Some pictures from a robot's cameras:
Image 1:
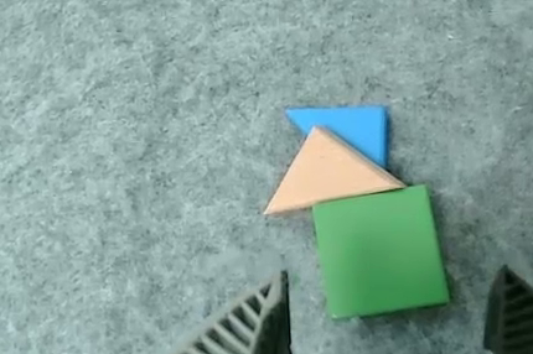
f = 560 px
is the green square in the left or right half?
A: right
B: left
A
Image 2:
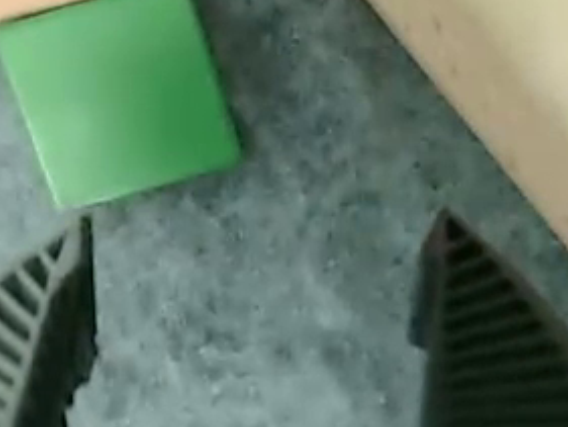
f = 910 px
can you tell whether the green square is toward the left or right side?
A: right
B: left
B
